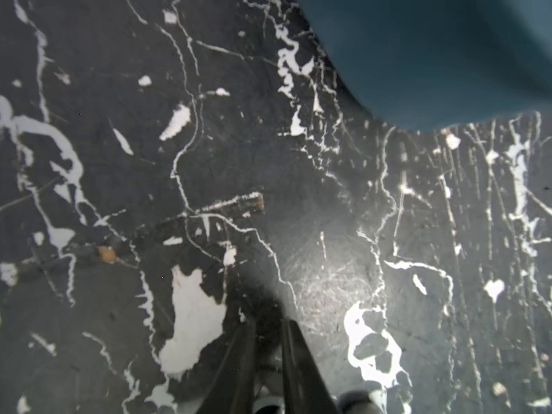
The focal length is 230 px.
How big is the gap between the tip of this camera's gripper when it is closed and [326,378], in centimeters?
3.4

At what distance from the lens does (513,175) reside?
4.43 inches

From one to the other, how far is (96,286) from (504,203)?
7.10 inches

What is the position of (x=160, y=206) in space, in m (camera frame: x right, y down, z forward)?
(-0.043, 0.000, 0.085)

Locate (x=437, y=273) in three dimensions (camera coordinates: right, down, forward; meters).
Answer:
(0.075, 0.029, 0.110)

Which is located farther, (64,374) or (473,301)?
(473,301)

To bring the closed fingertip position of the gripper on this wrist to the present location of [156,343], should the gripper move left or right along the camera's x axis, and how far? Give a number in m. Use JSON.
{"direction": "left", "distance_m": 0.044}

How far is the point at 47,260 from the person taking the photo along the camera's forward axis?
0.08 meters

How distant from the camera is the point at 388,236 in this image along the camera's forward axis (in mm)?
104

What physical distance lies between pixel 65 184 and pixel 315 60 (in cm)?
10.1

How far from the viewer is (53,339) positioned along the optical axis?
8.3 centimetres

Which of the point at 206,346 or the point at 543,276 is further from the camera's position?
the point at 543,276

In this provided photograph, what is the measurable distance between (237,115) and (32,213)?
78mm

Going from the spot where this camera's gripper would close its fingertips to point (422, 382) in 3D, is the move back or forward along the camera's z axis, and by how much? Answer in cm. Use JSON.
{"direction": "forward", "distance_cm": 1.8}

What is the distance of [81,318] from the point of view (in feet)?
0.28

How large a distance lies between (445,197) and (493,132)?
3.7 cm

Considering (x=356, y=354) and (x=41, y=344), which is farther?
(x=356, y=354)

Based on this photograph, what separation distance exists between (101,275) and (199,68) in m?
0.08

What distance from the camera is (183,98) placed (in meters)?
0.08

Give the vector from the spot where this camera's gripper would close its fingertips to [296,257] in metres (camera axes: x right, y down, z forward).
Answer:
(0.011, -0.029, 0.001)

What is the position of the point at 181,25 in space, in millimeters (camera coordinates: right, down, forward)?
(-34, -61, 81)

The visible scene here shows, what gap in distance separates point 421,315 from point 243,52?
0.432ft

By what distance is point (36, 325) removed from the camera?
0.08 metres

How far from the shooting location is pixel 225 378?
0.07 meters

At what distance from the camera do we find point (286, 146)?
0.301 ft
